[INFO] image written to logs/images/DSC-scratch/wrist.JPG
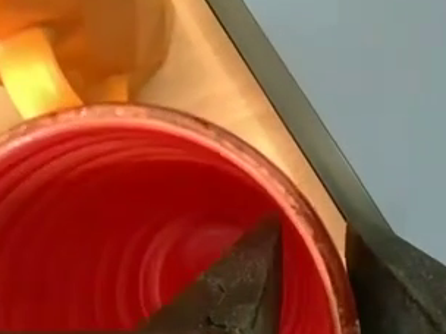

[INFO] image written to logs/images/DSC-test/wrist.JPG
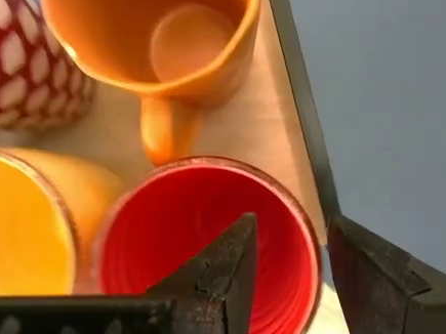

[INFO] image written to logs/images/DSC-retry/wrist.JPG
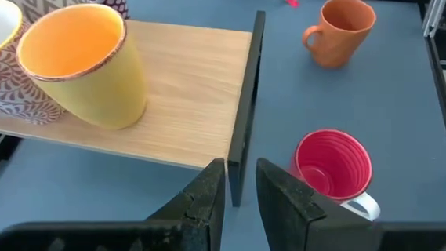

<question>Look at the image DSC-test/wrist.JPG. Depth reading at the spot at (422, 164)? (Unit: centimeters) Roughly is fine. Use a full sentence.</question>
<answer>Measured from the camera, the spot at (422, 164) is 35 cm away.</answer>
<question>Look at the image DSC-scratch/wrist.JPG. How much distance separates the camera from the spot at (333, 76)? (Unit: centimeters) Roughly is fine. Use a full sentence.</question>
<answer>The spot at (333, 76) sits 33 cm from the camera.</answer>
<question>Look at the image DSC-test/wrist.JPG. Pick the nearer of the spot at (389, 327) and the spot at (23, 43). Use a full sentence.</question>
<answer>Of the spot at (389, 327) and the spot at (23, 43), the lower depth value goes to the spot at (389, 327).</answer>
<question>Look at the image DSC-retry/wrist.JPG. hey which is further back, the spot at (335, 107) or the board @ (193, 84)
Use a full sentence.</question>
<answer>When the spot at (335, 107) and the board @ (193, 84) are compared by camera distance, the farther is the spot at (335, 107).</answer>
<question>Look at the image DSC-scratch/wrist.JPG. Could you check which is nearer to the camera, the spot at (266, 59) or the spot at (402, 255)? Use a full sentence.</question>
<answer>Between the spot at (266, 59) and the spot at (402, 255), the one that comes first in depth is the spot at (402, 255).</answer>
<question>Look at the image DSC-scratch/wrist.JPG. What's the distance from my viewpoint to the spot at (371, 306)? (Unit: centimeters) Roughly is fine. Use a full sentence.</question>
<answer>Seen from the camera, the spot at (371, 306) lies at a depth of 8 cm.</answer>
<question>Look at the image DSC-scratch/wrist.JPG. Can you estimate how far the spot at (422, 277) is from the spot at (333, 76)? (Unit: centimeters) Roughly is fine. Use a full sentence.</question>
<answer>Taking depth into account, the spot at (333, 76) and the spot at (422, 277) are 28 cm apart.</answer>
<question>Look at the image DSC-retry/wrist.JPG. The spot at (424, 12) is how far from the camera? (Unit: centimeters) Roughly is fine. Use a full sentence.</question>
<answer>The range from the camera to the spot at (424, 12) is 56 cm.</answer>
